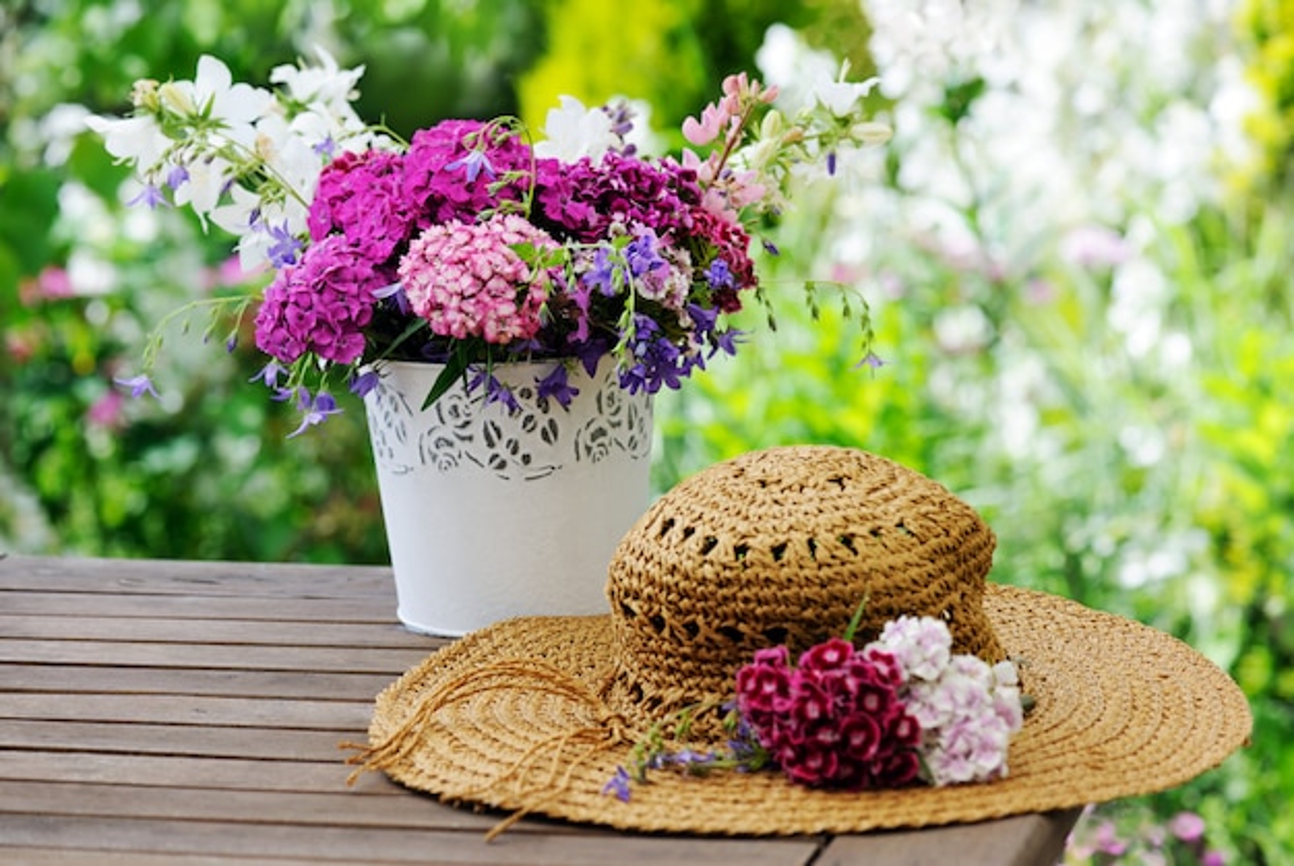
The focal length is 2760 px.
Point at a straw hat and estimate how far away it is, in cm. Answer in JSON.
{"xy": [794, 596], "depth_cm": 126.2}
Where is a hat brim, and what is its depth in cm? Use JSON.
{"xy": [1053, 759], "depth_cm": 125.4}
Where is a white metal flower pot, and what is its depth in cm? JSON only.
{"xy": [505, 492], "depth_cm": 148.4}
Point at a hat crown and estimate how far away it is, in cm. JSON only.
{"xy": [786, 567], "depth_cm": 126.7}
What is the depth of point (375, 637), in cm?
152.6
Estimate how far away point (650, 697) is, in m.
1.317
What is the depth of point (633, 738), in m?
1.298
